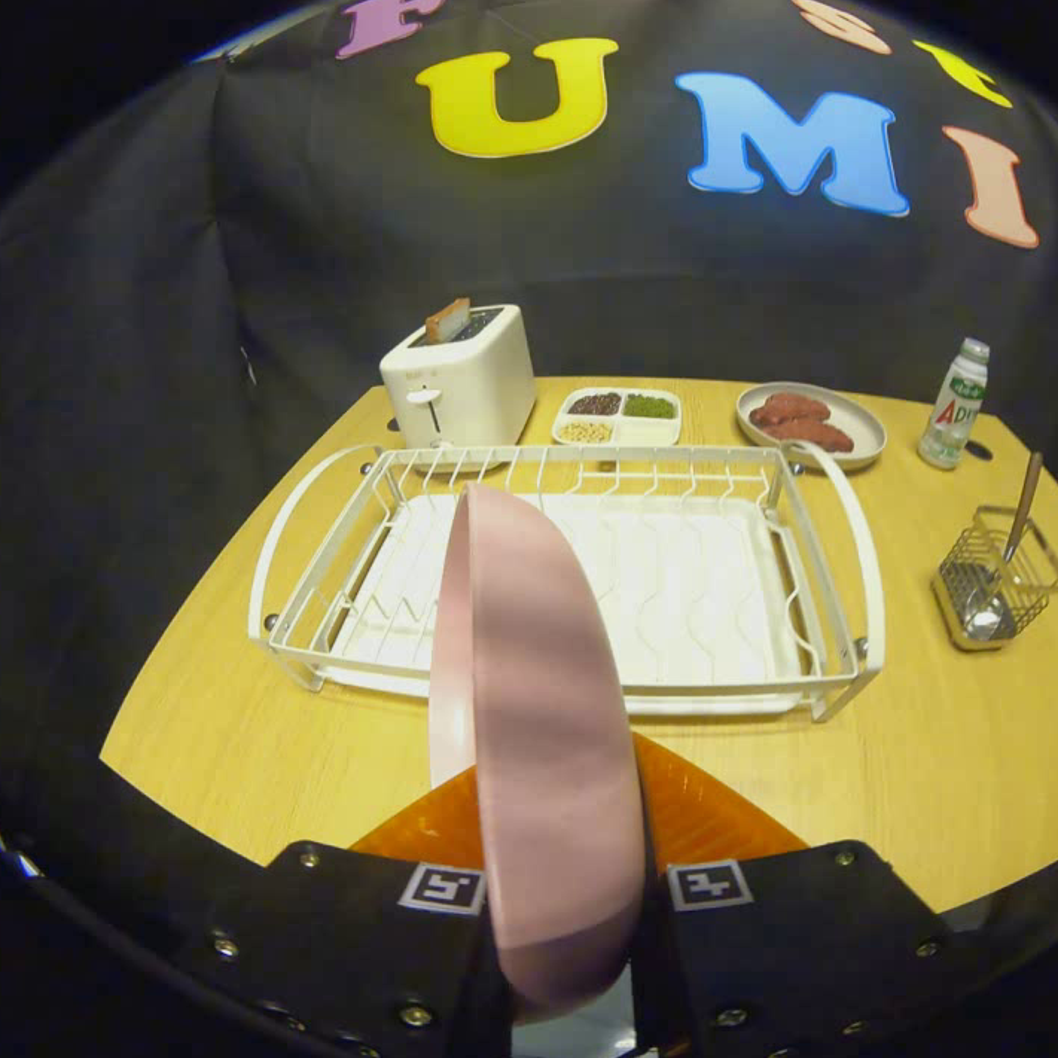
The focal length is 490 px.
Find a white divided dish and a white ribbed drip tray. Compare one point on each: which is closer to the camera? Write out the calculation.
White divided dish: pixel (618, 417), depth ≈ 60.0 cm
White ribbed drip tray: pixel (677, 591), depth ≈ 38.7 cm
Depths: 38.7 < 60.0
Closer to the camera: white ribbed drip tray
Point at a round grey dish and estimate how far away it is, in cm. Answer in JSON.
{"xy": [811, 423], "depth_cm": 55.5}
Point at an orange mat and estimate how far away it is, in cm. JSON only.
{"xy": [700, 814], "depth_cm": 8.8}
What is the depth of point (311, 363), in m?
0.796
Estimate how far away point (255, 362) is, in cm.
78.9
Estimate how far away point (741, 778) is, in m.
0.272
